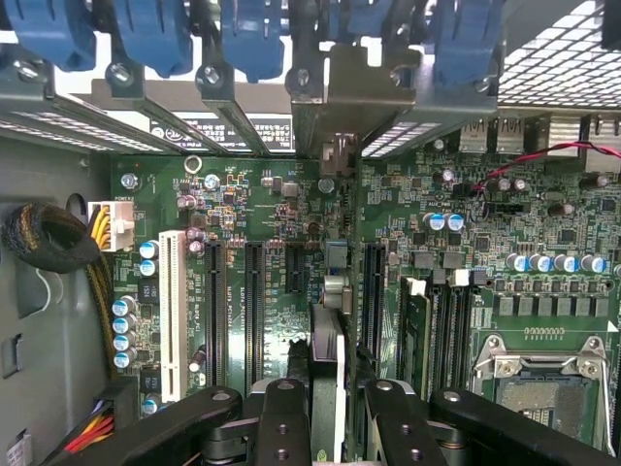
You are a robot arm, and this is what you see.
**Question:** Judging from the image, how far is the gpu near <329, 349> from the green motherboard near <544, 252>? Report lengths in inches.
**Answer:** 5.6 inches

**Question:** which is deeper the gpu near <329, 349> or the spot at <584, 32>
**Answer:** The gpu near <329, 349>

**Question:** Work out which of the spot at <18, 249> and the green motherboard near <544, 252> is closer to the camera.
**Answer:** The spot at <18, 249>

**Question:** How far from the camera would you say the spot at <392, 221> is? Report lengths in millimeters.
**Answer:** 199 millimeters

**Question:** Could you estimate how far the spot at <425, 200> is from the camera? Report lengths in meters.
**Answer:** 0.198 meters

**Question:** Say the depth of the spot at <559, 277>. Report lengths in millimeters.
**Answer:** 203 millimeters

